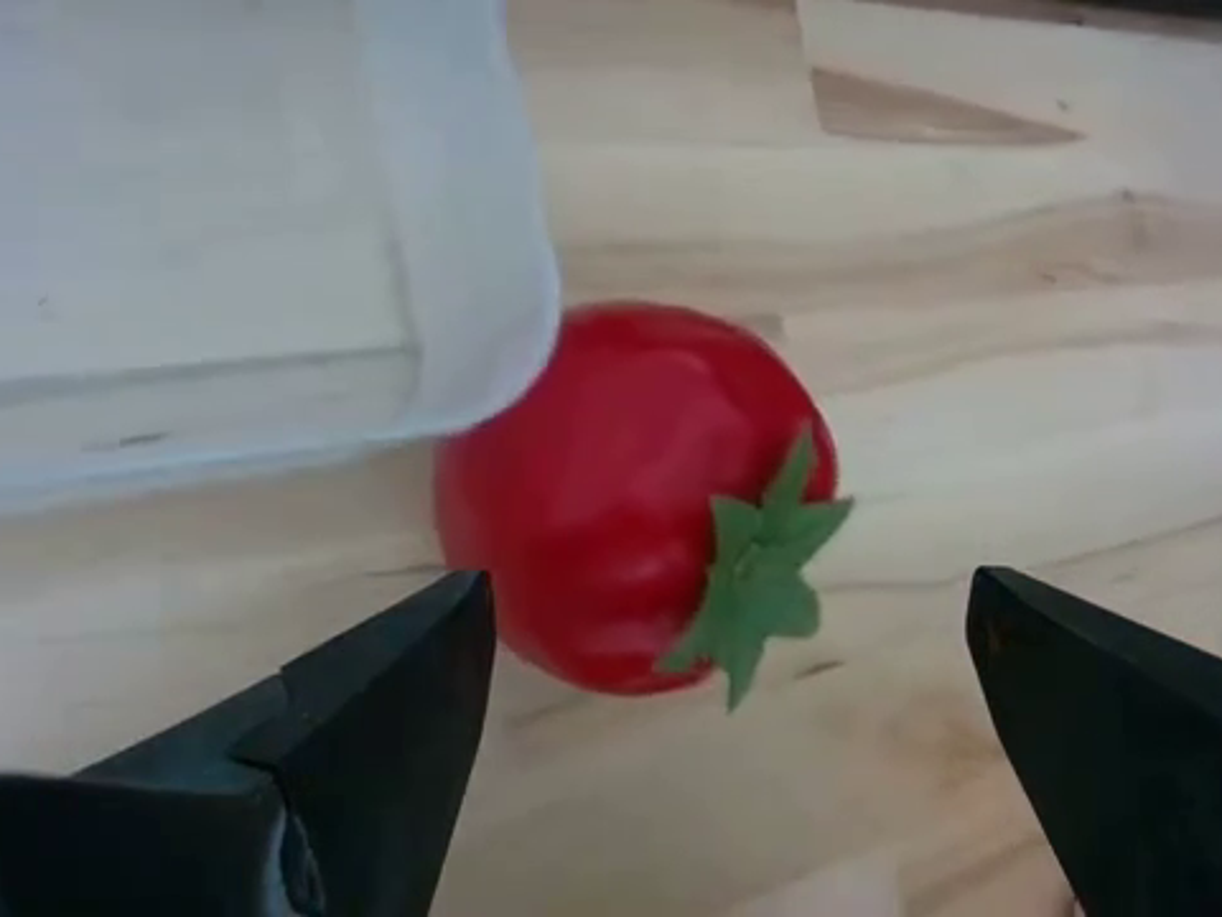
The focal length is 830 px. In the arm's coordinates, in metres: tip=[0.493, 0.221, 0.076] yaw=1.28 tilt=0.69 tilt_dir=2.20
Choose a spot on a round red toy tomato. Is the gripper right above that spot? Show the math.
Round red toy tomato: at (635, 495)
Where the gripper would land: (677, 613)
Offset right in the picture ≈ -0.007 m
Offset up in the picture ≈ 0.018 m
Picture right, in the arm's axes = (cos(yaw), sin(yaw)) = (cos(1.28), sin(1.28)) = (0.287, 0.958)
Picture up, in the arm's axes = (-sin(yaw), cos(yaw)) = (-0.958, 0.287)
Move = offset right · picture right + offset up · picture up = -0.007 · (0.287, 0.958) + 0.018 · (-0.958, 0.287) = (-0.019, -0.002) m
New position = tip + move = (0.493, 0.221) + (-0.019, -0.002) = (0.474, 0.219) m
Distance to move = √((-0.019)² + (-0.002)²) = 0.019 m
Lined up (within 0.02 m)? 0.019 < 0.02, so yes
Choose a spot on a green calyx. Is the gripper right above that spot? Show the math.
Green calyx: at (759, 602)
Where the gripper would land: (677, 613)
Offset right in the picture ≈ 0.013 m
Offset up in the picture ≈ 0.002 m
Picture right, in the arm's axes = (cos(yaw), sin(yaw)) = (cos(1.28), sin(1.28)) = (0.287, 0.958)
Picture up, in the arm's axes = (-sin(yaw), cos(yaw)) = (-0.958, 0.287)
Move = offset right · picture right + offset up · picture up = 0.013 · (0.287, 0.958) + 0.002 · (-0.958, 0.287) = (0.002, 0.013) m
New position = tip + move = (0.493, 0.221) + (0.002, 0.013) = (0.495, 0.234) m
Distance to move = √(0.002² + 0.013²) = 0.013 m
Lined up (within 0.02 m)? 0.013 < 0.02, so yes
